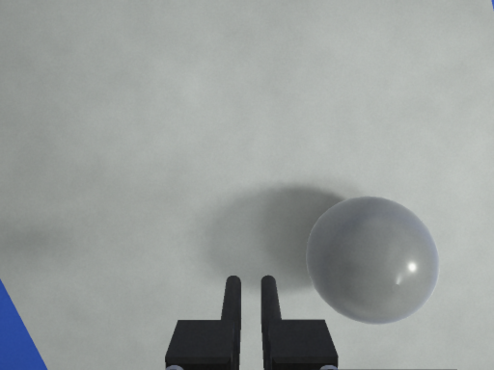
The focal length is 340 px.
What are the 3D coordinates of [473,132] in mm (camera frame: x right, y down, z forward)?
(136, -32, 204)

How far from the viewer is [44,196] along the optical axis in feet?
0.686

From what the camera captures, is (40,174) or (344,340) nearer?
(40,174)

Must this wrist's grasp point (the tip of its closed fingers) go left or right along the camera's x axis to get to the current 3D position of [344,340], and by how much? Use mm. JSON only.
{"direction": "right", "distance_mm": 65}

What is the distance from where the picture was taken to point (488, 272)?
22.0cm

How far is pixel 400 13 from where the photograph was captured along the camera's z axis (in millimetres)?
191

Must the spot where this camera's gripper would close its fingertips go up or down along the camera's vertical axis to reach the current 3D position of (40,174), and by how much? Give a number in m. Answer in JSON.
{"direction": "up", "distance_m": 0.051}

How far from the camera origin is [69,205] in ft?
0.690

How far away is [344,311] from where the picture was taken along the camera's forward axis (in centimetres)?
16.6

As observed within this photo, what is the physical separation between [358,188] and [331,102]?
55 millimetres

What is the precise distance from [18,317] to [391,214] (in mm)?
242

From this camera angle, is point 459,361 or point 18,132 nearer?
point 18,132

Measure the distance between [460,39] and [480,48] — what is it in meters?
0.013

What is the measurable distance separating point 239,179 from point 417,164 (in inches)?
4.34

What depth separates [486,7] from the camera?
0.191 m

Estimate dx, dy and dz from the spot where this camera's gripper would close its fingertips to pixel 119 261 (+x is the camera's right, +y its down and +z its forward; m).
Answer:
(-0.083, 0.004, 0.083)

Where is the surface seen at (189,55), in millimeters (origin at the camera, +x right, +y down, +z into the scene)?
(-33, -75, 195)

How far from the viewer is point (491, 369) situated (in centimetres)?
23.3

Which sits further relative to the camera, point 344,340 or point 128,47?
point 344,340

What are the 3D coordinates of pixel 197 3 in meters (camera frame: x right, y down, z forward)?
(-0.028, -0.102, 0.190)

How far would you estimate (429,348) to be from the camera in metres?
0.230

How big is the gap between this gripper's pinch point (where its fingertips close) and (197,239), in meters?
0.088

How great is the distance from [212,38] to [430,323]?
23.0 cm

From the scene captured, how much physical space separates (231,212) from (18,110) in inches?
5.52

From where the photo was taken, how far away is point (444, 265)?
0.219 m
